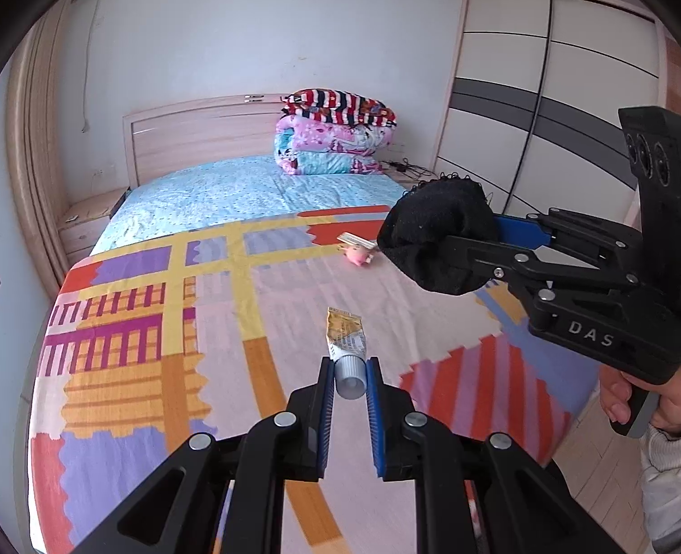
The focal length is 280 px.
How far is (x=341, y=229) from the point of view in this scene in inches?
17.63

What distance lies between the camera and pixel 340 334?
136mm

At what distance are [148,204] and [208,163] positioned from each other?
663mm

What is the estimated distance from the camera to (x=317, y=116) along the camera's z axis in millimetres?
1344

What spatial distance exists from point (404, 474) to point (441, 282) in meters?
0.109

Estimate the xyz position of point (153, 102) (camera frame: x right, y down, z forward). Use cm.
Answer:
(-119.6, -114.5, 120.2)

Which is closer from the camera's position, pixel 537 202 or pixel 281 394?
pixel 281 394

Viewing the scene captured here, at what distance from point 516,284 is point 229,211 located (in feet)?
3.663

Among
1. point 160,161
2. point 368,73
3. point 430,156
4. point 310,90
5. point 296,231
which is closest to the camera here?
point 296,231

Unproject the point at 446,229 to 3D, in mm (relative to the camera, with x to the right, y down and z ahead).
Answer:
(54, -25, 133)

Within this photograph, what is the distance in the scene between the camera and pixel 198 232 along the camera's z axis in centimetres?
39.8

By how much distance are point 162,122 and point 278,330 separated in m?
1.838

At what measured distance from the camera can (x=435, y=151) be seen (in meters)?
2.218

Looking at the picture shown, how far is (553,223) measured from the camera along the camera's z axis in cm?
13.1

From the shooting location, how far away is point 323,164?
151.2 centimetres

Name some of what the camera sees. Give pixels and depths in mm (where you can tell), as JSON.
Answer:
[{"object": "bed", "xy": [161, 314], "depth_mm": 267}, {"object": "crumpled tube", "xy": [347, 350], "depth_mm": 126}, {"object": "small box", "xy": [356, 240]}]

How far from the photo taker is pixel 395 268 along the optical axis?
1.261 ft

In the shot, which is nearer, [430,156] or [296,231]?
[296,231]
